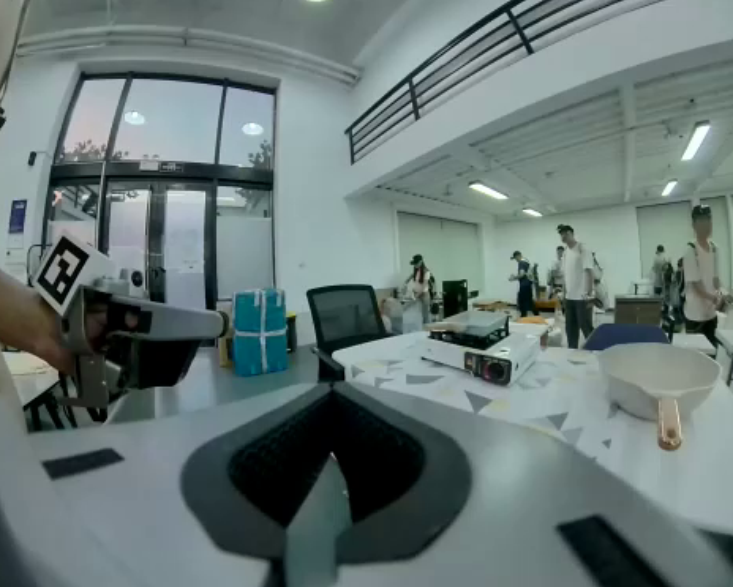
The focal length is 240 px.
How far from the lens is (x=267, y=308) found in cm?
231.3

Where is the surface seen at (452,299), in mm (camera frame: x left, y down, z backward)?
(-1790, 129, -4916)

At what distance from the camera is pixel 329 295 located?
1468mm

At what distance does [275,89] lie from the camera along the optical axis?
317.1 cm

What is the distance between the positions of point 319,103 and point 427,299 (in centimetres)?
406.1

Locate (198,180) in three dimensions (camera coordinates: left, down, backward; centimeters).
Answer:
(244.5, -164.0, -273.0)

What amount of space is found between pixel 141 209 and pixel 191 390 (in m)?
2.616

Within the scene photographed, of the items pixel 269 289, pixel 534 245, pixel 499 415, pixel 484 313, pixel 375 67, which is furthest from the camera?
pixel 534 245

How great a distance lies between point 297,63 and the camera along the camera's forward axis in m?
2.910

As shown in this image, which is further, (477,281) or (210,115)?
(477,281)

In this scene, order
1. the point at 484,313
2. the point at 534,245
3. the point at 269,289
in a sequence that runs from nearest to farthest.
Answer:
the point at 484,313 < the point at 269,289 < the point at 534,245

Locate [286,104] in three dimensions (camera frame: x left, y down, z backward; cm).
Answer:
(127.0, -318.4, -314.7)

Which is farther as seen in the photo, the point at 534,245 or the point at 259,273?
the point at 534,245

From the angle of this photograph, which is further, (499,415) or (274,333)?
(274,333)

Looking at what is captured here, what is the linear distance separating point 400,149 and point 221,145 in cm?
270.2

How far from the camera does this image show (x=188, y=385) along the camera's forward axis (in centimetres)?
191.0

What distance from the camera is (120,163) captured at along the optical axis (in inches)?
77.42

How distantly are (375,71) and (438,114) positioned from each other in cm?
218.6

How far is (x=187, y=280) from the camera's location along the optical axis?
9.203 feet

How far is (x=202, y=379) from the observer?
2.068 m

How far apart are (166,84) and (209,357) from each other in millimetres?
4349

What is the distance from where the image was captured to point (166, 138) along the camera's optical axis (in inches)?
91.15

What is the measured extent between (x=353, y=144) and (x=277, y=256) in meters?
2.397
